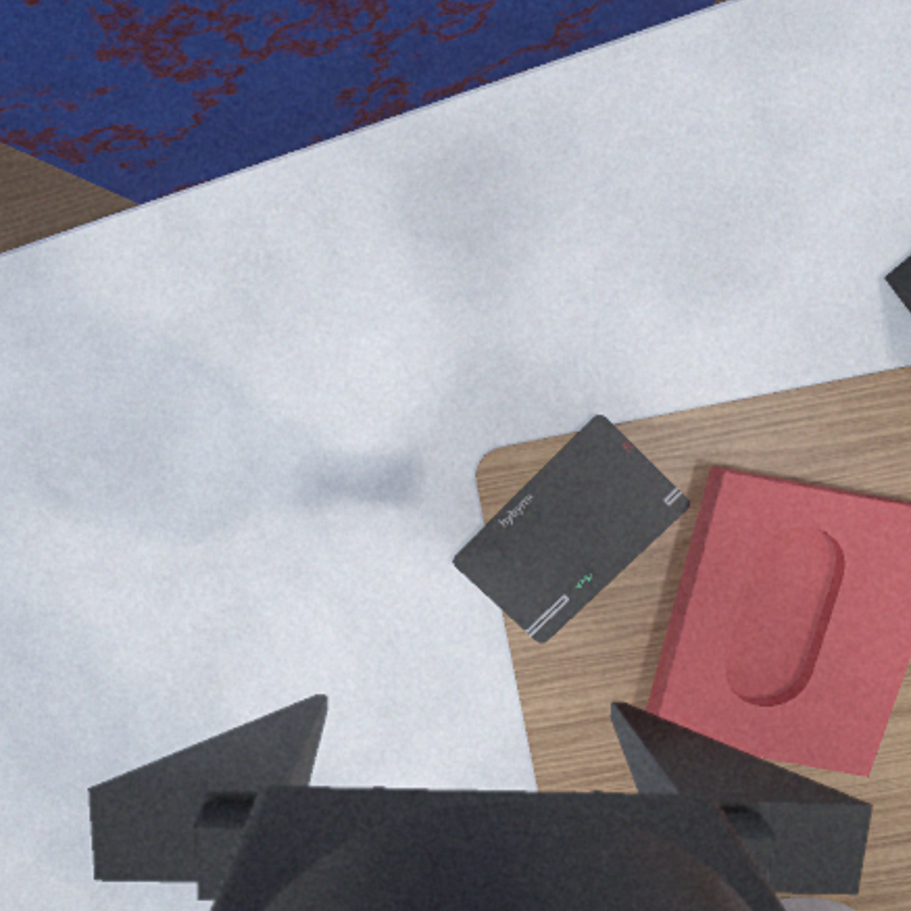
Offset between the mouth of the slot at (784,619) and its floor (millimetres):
7
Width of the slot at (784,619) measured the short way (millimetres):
35
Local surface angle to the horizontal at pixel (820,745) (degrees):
0
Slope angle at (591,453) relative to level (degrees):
0
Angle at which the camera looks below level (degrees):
81
